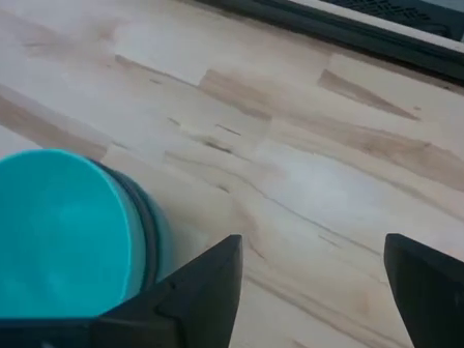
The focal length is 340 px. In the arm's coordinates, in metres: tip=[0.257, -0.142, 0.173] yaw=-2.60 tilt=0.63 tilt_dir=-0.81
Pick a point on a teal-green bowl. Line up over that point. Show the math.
Teal-green bowl: at (47, 238)
Spot straight below the gripper: (327, 265)
Error right in the image ≈ -0.216 m
Error up in the image ≈ 0.017 m
Image right, in the arm's axes = (cos(yaw), sin(yaw)) = (cos(-2.60), sin(-2.60)) = (-0.857, -0.516)
Image up, in the arm's axes = (-sin(yaw), cos(yaw)) = (0.516, -0.857)
Move = error right × image right + error up × image up = -0.216 × (-0.857, -0.516) + 0.017 × (0.516, -0.857) = (0.194, 0.097) m
Goal = tip + move = (0.257, -0.142) + (0.194, 0.097) = (0.451, -0.045) m
Length of the move = √(0.194² + 0.097²) = 0.217 m
Lined up to begin with (within 0.02 m)? 0.217 ≥ 0.02, so no
